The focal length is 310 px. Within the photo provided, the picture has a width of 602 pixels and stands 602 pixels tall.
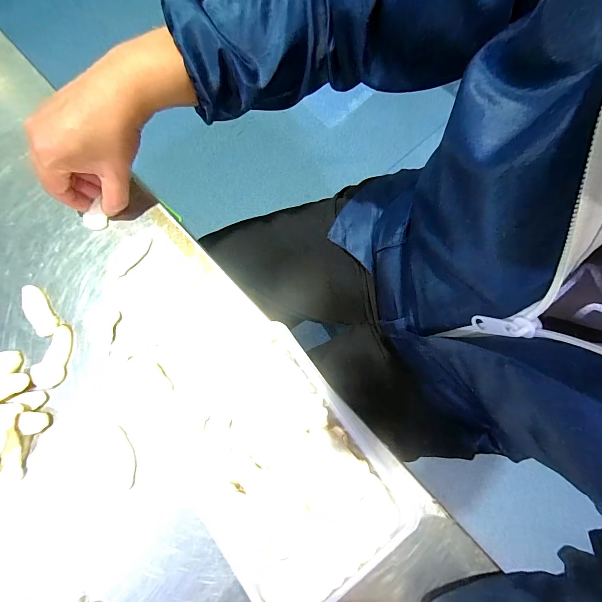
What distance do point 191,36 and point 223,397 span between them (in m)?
0.302

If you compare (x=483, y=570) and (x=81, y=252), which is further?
(x=81, y=252)

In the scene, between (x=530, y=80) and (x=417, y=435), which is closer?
(x=530, y=80)

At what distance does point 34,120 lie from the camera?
0.260 meters

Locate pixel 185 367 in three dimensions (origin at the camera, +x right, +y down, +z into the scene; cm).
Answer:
(-11.3, 6.5, 30.1)

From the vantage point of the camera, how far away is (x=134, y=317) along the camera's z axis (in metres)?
0.313

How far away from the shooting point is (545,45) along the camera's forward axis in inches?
5.24

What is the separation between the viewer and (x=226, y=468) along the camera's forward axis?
0.880 feet

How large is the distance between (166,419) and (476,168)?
0.305m

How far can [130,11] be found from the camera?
5.326 feet

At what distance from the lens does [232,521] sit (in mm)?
256

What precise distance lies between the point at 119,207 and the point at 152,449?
0.241 meters

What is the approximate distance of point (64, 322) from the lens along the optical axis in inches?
12.18

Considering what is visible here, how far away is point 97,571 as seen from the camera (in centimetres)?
26.5

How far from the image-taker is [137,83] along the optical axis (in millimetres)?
251

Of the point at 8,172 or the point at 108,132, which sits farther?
the point at 8,172

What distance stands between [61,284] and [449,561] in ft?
1.483

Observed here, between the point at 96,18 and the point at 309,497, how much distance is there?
92.01 inches

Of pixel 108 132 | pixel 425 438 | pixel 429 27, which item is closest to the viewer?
pixel 429 27

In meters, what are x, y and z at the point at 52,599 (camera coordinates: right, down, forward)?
(-0.211, 0.254, 0.262)

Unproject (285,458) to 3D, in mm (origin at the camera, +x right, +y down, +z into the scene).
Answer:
(-13, 137, 268)

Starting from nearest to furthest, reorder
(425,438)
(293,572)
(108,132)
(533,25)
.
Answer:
(533,25)
(293,572)
(108,132)
(425,438)

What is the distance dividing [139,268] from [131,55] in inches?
7.22
